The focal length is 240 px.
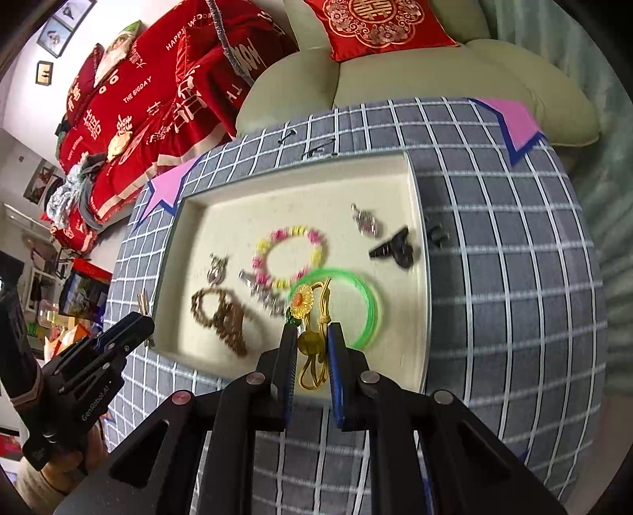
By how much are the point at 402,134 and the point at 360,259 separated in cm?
16.4

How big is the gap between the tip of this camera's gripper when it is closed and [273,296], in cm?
10.5

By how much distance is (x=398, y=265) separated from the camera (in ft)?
0.65

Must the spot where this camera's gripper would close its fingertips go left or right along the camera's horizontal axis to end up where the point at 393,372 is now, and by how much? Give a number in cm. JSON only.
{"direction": "right", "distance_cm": 6.4}

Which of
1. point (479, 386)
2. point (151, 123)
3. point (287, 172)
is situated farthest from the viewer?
point (151, 123)

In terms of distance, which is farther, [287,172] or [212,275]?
[212,275]

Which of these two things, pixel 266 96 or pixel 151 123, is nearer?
pixel 266 96

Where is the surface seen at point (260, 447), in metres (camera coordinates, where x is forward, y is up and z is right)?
(0.188, -0.170, -0.048)

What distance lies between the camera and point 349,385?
0.07m

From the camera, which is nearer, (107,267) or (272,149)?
(272,149)

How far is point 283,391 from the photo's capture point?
69mm

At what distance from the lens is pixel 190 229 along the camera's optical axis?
0.30 m

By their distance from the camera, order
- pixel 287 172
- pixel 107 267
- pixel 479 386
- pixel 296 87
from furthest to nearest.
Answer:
pixel 107 267
pixel 296 87
pixel 287 172
pixel 479 386

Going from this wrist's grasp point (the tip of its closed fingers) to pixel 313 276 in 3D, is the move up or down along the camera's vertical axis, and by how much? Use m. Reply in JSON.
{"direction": "up", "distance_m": 0.031}

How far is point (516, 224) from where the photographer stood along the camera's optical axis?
6.52 inches

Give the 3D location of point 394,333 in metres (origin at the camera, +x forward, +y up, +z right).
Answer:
(0.182, -0.050, 0.067)

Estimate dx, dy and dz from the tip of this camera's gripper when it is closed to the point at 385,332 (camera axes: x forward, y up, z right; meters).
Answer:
(0.055, -0.012, 0.059)

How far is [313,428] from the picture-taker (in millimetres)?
179

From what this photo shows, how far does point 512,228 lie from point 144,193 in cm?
63.4

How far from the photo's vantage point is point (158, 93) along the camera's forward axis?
3.038 ft

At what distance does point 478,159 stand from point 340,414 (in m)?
0.27

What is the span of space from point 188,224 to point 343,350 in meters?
0.30

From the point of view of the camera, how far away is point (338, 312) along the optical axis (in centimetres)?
20.2

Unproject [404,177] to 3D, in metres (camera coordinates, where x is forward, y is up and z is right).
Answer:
(0.219, 0.094, 0.095)

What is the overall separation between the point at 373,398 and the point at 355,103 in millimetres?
533

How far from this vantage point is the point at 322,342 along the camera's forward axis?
0.377 ft

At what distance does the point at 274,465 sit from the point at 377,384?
192 millimetres
